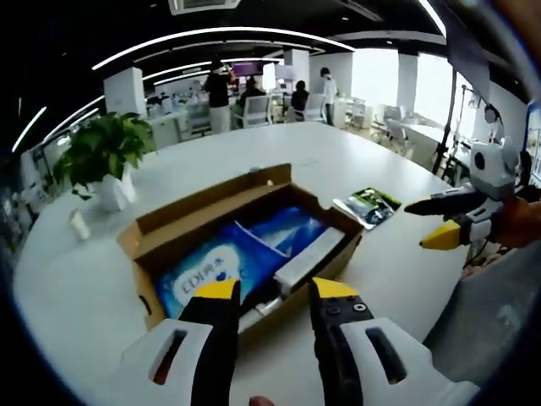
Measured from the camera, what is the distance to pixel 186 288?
20.0 cm

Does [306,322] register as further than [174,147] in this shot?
No

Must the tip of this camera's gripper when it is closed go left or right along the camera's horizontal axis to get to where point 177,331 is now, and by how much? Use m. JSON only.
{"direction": "left", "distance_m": 0.038}

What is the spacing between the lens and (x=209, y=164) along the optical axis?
2.018 feet

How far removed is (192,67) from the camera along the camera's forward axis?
174.43 inches

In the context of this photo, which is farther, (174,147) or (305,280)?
(174,147)

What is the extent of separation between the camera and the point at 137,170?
2.089 ft

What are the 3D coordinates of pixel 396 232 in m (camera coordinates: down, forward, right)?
(0.065, 0.328, 0.262)

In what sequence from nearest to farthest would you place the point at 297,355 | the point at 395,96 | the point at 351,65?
the point at 297,355 < the point at 395,96 < the point at 351,65

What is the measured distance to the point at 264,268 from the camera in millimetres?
214

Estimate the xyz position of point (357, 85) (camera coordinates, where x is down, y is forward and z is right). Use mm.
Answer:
(-3612, 4285, 2491)

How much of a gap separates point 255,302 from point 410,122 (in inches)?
174.04

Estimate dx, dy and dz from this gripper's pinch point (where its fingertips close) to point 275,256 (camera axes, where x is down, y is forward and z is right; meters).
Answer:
(0.020, 0.101, 0.000)

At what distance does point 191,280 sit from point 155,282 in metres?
0.069

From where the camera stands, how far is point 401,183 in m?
0.493

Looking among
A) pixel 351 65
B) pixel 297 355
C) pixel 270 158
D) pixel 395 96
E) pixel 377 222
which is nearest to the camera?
pixel 297 355

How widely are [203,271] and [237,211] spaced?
0.104 meters

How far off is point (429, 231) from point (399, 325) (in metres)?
0.265

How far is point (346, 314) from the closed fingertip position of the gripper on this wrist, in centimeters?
6.7

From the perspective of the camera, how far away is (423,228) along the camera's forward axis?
32.5 centimetres

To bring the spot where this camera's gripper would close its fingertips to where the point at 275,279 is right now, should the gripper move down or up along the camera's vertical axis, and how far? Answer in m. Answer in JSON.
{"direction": "down", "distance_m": 0.041}

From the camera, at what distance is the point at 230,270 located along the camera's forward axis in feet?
0.708

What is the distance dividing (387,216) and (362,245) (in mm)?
122

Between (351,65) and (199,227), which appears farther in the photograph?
(351,65)

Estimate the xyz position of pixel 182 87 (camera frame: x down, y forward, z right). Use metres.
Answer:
(-3.960, 4.604, -3.262)

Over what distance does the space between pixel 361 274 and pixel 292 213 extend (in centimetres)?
16.0

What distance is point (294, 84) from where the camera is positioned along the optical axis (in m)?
3.416
